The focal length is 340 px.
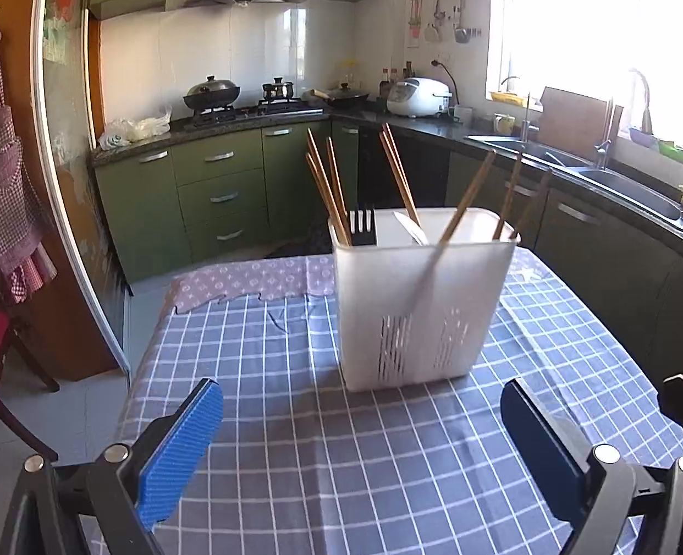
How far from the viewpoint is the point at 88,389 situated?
109.9 centimetres

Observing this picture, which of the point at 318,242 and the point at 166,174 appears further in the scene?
the point at 318,242

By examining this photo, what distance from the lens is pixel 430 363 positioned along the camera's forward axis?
0.30 meters

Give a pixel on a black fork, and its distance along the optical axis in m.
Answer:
(363, 226), 0.276 m

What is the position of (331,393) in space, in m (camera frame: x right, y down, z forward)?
(-0.011, 0.111, 0.311)

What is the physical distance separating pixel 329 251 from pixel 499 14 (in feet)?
5.44

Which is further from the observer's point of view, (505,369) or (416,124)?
(416,124)

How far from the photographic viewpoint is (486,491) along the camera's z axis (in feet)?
0.70

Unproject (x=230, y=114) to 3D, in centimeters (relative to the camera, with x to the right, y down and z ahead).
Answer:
(-63.6, -92.2, 169.0)

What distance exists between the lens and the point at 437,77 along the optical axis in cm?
163.1

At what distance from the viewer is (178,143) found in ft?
4.61

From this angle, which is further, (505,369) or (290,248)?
(290,248)

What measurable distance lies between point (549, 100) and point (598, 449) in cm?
159.1

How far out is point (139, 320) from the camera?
1.50 metres

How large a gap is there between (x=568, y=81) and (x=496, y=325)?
4.651 ft

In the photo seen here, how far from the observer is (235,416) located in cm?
28.7

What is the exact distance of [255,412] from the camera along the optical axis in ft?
0.96

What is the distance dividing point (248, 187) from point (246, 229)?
0.25m
